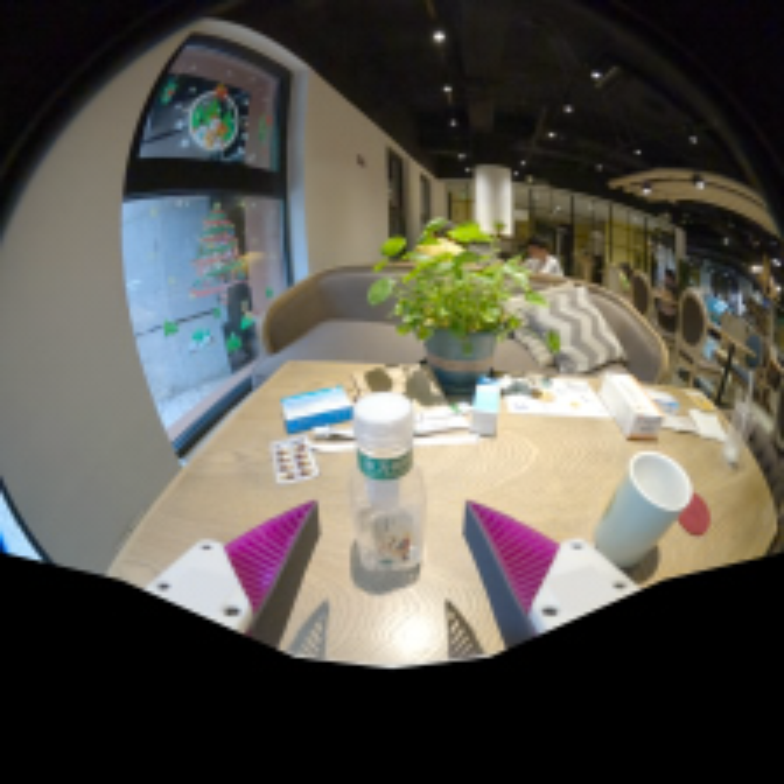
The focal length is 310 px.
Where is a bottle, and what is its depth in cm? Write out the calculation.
Pixel: (386, 491)
Endpoints: (351, 481), (421, 481)
Size in pixels = 421 - 351 = 70 px
True size ≈ 5.0 cm
Distance from the camera = focal length × true size / size in pixels = 310 × 5.0 / 70 = 22.1 cm
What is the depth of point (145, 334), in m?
0.760
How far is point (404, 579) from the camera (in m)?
0.236
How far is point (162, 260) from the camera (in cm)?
77.2
